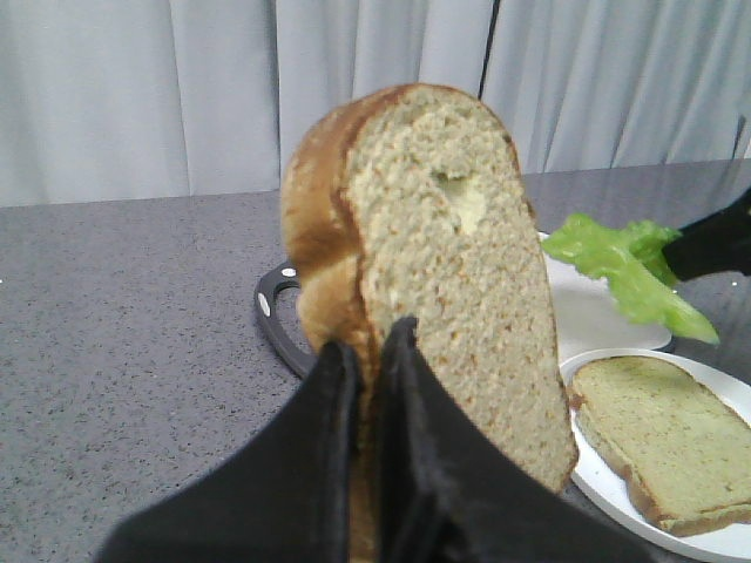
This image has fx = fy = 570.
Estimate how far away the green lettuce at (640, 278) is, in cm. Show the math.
Actual span ≈ 7.4 cm
Endpoints: (617, 307), (679, 231)
Span in pixels = √((679 - 617)² + (307 - 231)²) = 98 px
Depth = focal length × actual span / span in pixels = 570 × 7.4 / 98 = 43.0 cm
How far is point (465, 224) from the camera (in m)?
0.151
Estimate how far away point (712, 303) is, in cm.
58.4
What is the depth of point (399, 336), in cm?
11.7
